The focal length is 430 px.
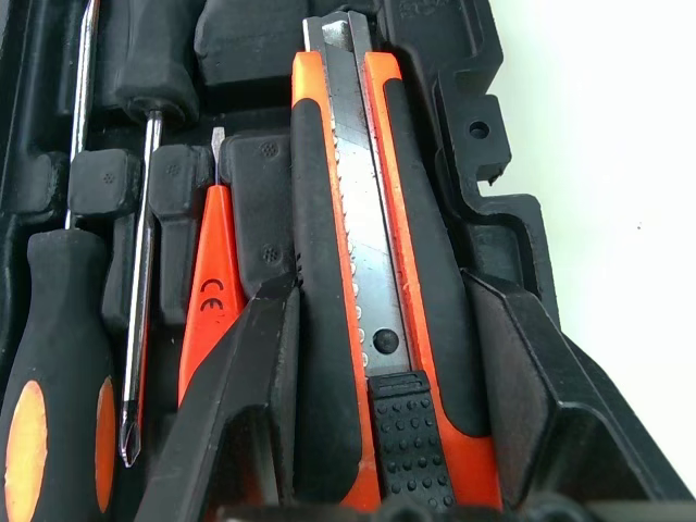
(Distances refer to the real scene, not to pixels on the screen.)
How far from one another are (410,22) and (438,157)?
39 millimetres

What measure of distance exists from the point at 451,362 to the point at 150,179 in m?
0.09

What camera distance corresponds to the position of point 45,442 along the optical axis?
3.58 inches

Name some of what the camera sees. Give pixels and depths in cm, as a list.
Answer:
- orange-and-black-handled screwdriver (56, 436): 9.2 cm
- slim all-orange screwdriver (213, 295): 9.6 cm
- black-and-orange utility knife (370, 272): 10.0 cm

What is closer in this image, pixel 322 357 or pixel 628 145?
pixel 322 357

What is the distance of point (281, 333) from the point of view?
7.6 cm

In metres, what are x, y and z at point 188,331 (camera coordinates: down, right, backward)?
(0.015, -0.034, -0.093)

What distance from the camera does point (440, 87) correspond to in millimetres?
103

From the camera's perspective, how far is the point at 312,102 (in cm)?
11.4

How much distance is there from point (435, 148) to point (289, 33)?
54mm

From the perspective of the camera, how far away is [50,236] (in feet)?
0.35

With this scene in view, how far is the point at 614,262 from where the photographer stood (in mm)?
113

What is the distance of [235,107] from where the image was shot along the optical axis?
0.12 meters

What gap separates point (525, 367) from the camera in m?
0.07

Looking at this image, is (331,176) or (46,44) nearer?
(331,176)

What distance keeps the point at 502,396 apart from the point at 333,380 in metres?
0.03

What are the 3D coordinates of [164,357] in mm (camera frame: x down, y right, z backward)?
(23, -44, -106)
